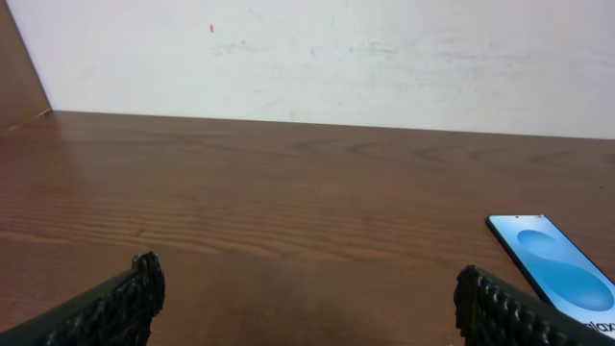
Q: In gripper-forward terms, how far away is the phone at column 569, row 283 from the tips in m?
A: about 0.145 meters
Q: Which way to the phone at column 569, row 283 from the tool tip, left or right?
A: right
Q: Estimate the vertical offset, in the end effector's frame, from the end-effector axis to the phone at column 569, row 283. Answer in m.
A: down by 0.148 meters
